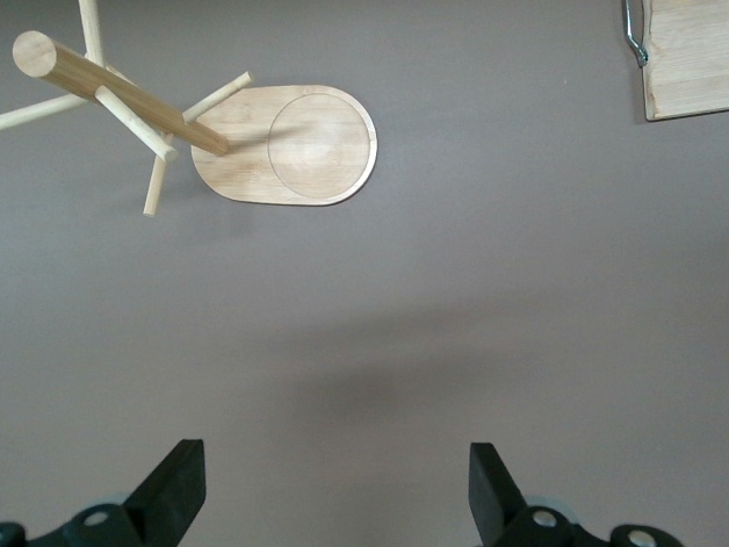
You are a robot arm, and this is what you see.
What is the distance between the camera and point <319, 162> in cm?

approximately 52.7 cm

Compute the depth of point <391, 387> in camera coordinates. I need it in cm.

approximately 56.2 cm

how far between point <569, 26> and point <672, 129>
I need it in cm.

approximately 16.9 cm

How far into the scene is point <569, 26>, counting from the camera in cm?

approximately 50.9 cm

